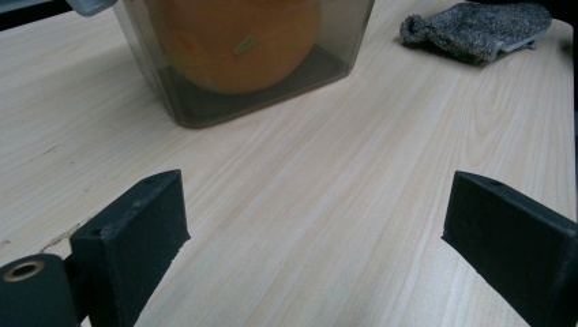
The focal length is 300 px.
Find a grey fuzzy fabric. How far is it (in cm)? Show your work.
Pixel: (476, 30)
Edge pixels: (400, 32), (543, 32)
Size in the image = 543 - 400 = 143 px
Physical size ≈ 17.1 cm
Depth = focal length * physical size / size in the image = 300 * 17.1 / 143 = 35.9 cm
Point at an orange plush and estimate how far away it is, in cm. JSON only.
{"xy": [237, 42], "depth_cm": 21.1}
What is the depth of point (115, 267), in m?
0.060
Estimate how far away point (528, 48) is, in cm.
37.0
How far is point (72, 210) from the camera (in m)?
0.190
